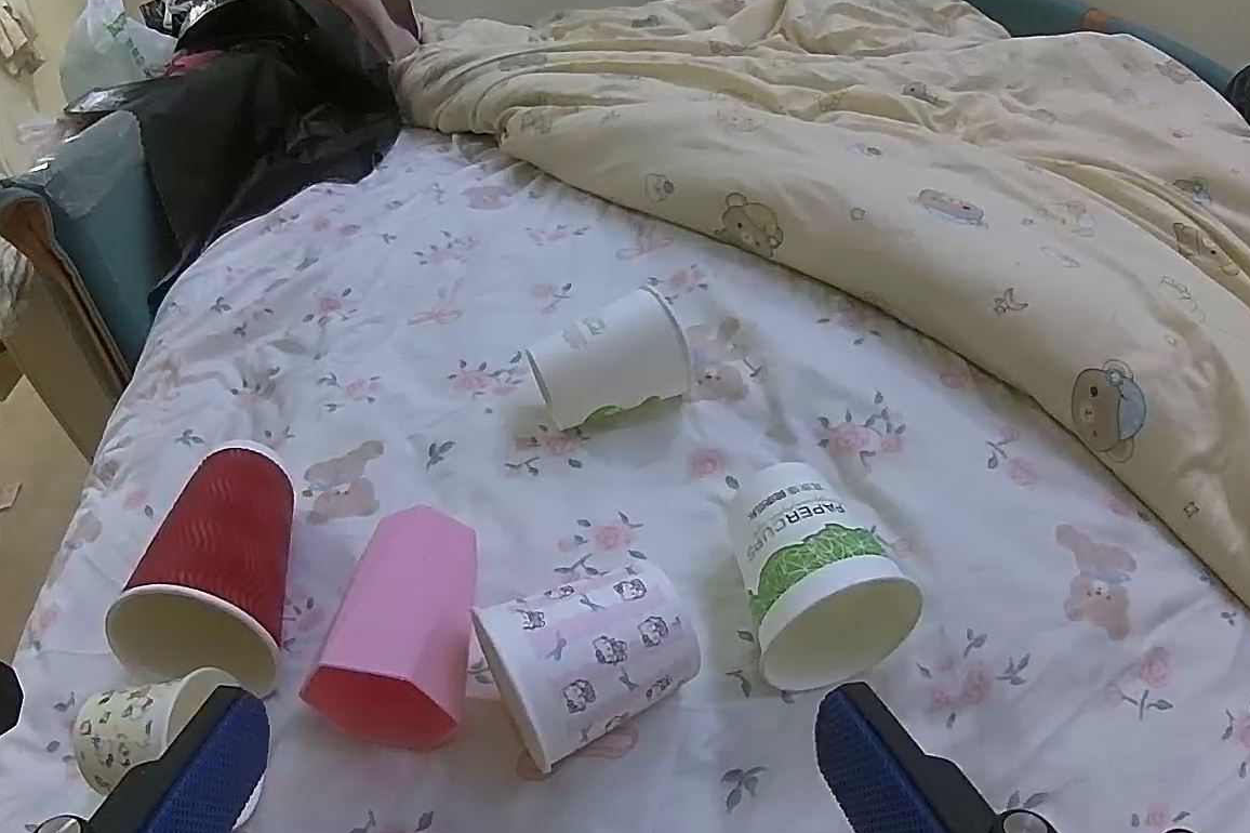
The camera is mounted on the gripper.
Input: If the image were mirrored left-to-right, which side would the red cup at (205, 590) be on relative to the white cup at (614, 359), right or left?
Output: Right
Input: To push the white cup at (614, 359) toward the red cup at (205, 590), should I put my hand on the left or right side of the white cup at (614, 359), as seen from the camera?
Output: Right
